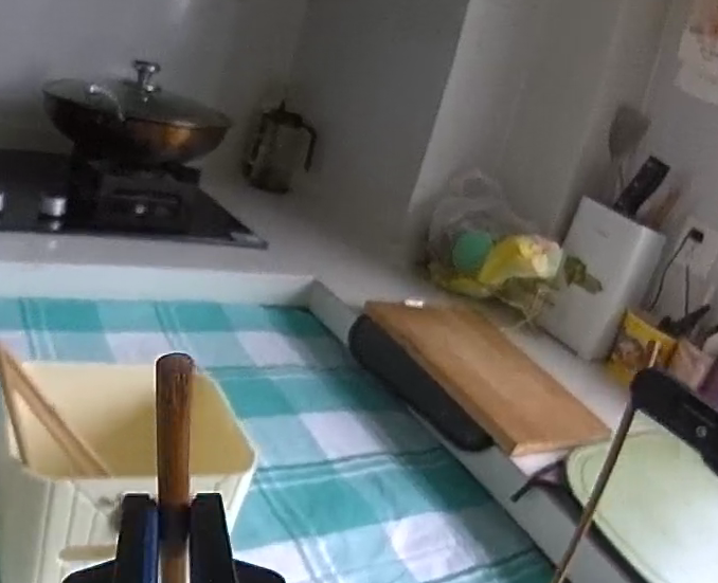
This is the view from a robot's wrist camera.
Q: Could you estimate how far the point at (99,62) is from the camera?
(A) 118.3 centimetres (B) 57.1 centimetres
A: (A) 118.3 centimetres
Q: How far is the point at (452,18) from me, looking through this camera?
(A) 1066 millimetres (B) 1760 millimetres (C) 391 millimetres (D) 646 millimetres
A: (A) 1066 millimetres
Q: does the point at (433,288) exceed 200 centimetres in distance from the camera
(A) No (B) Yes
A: (A) No
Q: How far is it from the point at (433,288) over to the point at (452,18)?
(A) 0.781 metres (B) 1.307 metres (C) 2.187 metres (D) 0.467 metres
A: (D) 0.467 metres
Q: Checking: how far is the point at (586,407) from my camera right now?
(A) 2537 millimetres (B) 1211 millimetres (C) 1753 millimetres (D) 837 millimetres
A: (D) 837 millimetres
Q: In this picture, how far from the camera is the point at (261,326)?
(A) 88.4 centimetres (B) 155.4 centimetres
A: (A) 88.4 centimetres
